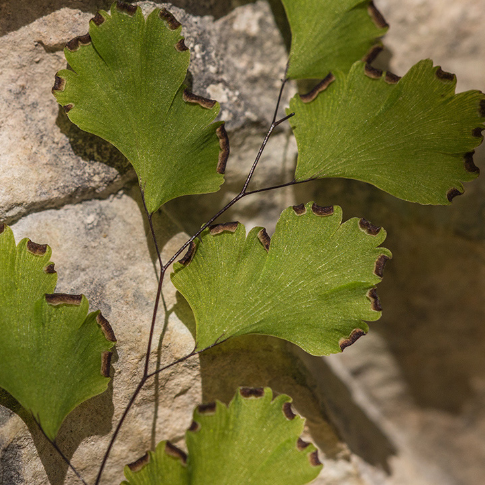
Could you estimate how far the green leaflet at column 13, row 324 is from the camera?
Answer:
~8.1 cm
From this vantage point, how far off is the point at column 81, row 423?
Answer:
~8.6 cm
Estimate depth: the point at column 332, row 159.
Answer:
~8.6 cm
